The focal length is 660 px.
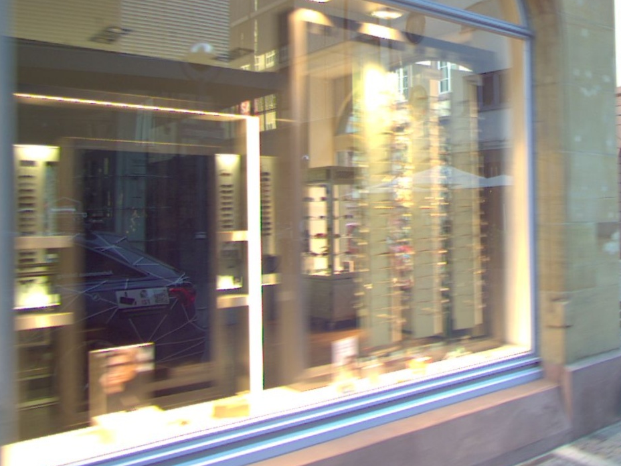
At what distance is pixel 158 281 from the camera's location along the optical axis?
3559 millimetres

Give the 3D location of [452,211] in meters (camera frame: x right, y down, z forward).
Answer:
(0.97, -0.14, 4.44)

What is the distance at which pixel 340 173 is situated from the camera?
8441 millimetres

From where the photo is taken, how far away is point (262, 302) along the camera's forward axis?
375 inches

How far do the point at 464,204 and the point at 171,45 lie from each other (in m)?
3.85

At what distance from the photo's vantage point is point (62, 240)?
335 centimetres

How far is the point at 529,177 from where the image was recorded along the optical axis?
4208mm

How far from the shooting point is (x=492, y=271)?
4.53 meters

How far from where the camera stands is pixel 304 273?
11.7 ft

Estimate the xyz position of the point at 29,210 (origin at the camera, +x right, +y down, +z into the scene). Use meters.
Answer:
(-1.19, -0.10, 3.07)

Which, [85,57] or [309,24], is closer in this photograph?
[309,24]

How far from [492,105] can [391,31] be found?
993mm

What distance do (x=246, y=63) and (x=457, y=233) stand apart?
410 cm

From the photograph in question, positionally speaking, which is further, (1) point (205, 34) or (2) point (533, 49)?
(1) point (205, 34)

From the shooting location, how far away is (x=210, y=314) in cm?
908

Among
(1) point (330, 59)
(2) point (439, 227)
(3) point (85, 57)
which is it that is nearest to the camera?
(2) point (439, 227)

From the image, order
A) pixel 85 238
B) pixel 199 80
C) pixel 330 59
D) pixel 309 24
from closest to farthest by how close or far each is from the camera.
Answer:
pixel 85 238 → pixel 309 24 → pixel 199 80 → pixel 330 59

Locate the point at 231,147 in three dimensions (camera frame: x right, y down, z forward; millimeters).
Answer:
(-1049, -1127, 9238)

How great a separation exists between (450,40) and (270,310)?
6.10 meters

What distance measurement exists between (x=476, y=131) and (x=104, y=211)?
2276mm

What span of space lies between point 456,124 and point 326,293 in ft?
14.6

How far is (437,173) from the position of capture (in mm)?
4177

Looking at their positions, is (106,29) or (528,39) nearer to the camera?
(528,39)
